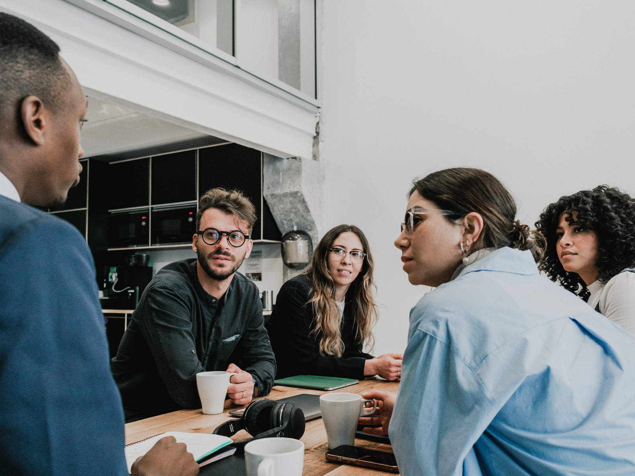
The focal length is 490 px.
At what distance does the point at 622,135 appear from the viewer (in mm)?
3134

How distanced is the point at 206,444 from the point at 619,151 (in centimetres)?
320

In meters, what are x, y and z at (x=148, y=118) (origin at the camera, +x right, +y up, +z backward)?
(-1.57, 1.11, -4.55)

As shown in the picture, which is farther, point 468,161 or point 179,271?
point 468,161

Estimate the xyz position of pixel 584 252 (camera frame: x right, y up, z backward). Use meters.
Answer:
(1.11, -0.06, -2.04)

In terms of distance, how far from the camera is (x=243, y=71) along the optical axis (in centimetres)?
342

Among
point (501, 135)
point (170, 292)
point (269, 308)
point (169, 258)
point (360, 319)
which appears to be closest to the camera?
point (170, 292)

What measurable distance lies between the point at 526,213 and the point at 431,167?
79 centimetres

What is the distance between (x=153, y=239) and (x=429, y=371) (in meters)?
4.76

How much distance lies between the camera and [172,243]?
5.02 metres

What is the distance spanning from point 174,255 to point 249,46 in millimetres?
2749

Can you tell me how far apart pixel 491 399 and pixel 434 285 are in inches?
17.8

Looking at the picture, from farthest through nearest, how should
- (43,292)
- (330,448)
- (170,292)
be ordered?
(170,292)
(330,448)
(43,292)

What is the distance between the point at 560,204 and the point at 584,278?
337mm

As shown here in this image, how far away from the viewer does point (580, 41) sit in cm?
331

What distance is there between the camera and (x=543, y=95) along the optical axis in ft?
11.2

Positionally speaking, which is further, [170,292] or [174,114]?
[174,114]

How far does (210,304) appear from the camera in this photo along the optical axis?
1.86 meters

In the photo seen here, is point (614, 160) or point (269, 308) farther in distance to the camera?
point (269, 308)

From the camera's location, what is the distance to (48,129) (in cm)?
67

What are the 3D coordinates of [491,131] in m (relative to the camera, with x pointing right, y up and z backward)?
(1.28, 0.78, -3.59)

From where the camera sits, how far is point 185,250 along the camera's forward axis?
5.43m

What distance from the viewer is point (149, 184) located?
205 inches
